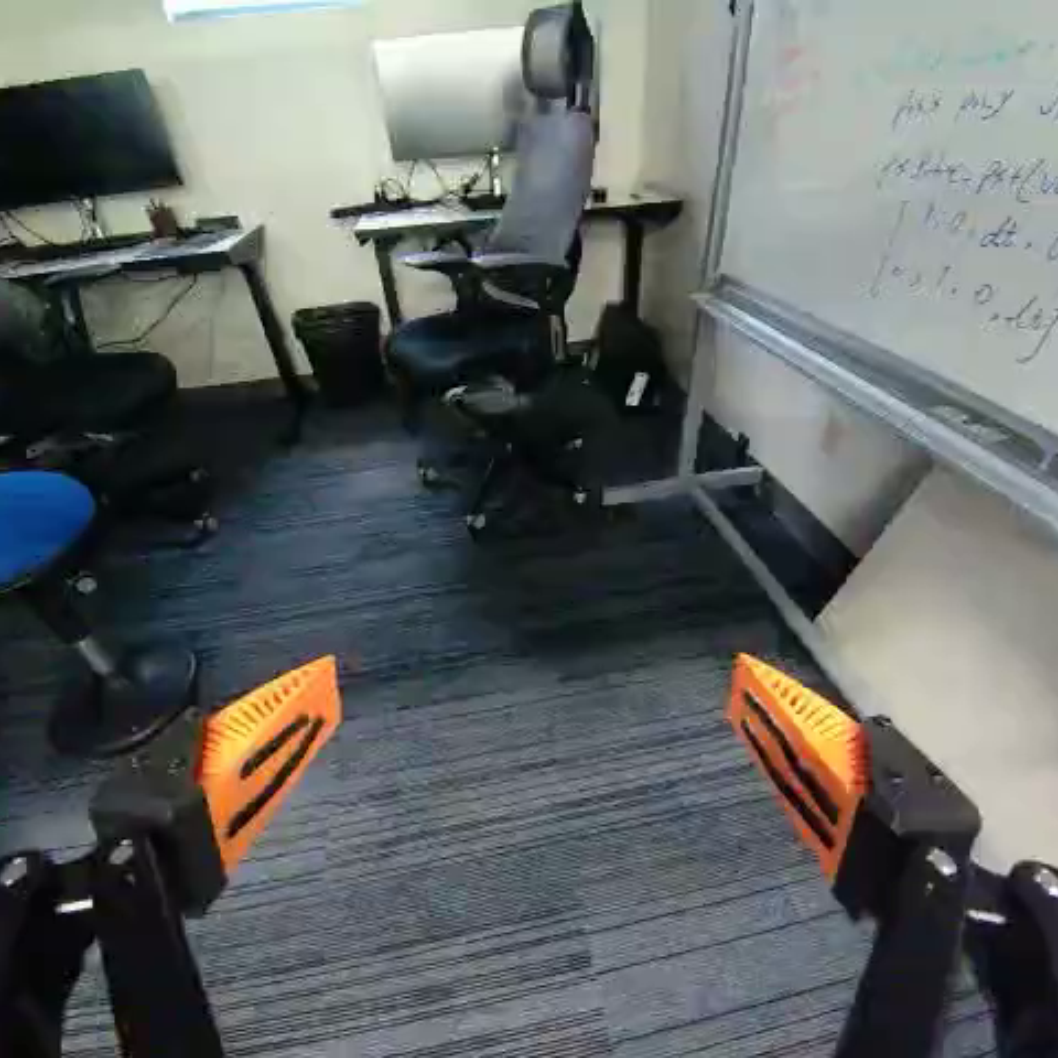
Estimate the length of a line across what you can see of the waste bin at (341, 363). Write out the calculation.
Real size ≈ 43.7 cm
Edge pixels: (334, 306), (347, 406)
Size in pixels = √((347 − 334)² + (406 − 306)²) = 101 px
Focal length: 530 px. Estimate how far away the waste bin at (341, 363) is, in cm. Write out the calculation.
Depth = focal length × real size / size in pixels = 530 × 43.7 / 101 = 229.3 cm
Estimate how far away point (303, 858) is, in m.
0.972
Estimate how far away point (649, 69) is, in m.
2.075
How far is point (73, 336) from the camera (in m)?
1.659
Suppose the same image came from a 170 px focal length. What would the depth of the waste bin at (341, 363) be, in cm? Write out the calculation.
Depth = focal length × real size / size in pixels = 170 × 43.7 / 101 = 73.6 cm
